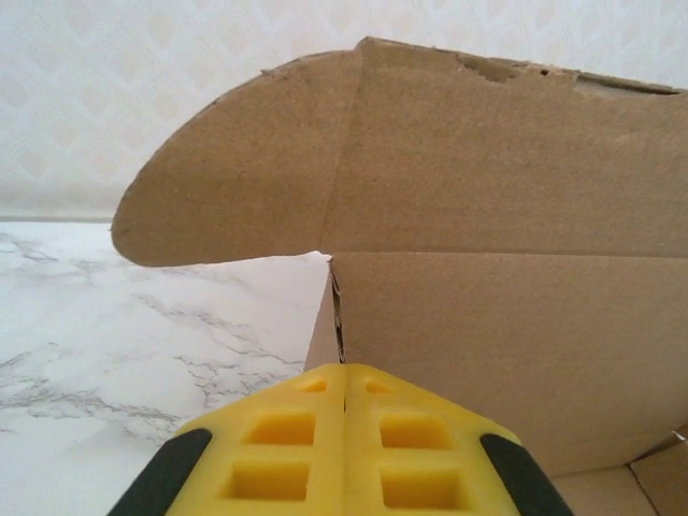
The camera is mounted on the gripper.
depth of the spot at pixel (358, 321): 11.4 cm.
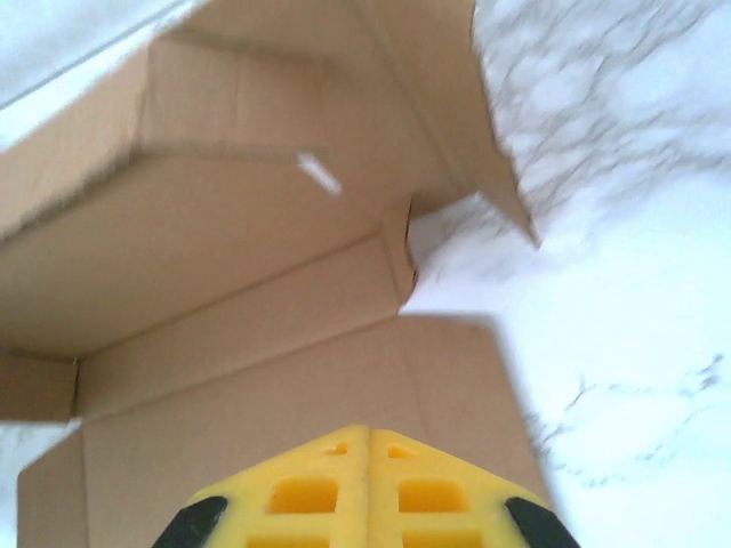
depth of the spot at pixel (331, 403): 26.1 cm.
